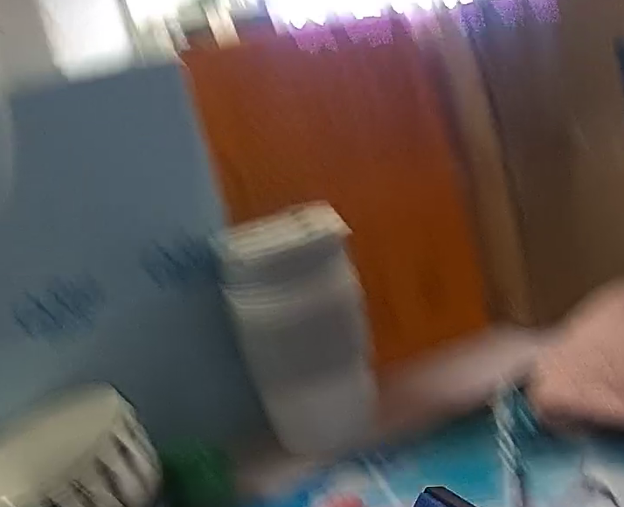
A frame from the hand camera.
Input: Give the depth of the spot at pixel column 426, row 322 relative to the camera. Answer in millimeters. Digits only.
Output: 530
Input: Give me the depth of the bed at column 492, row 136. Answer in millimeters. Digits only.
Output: Not visible.
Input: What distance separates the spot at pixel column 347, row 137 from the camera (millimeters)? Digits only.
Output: 501
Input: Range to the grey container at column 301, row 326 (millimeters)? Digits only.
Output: 377
